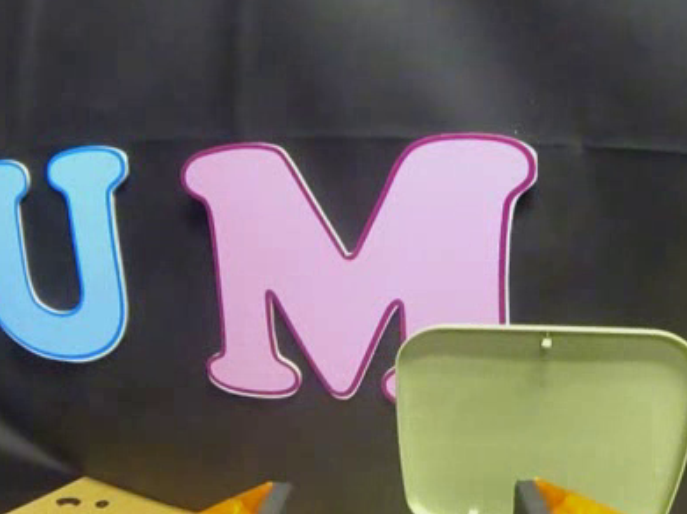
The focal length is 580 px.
Q: I want to know how far the point at (571,269) is from the camera.
A: 44.1 cm
Q: I want to know how far the point at (638,434) is from the camera.
A: 28.0 cm
Q: I want to know how far the point at (218,144) is from the camera.
A: 52.7 cm
Q: I want to know how far the point at (187,2) is from the camera.
A: 50.9 cm
Q: I want to know how far the point at (635,388) is from the camera.
A: 27.6 cm
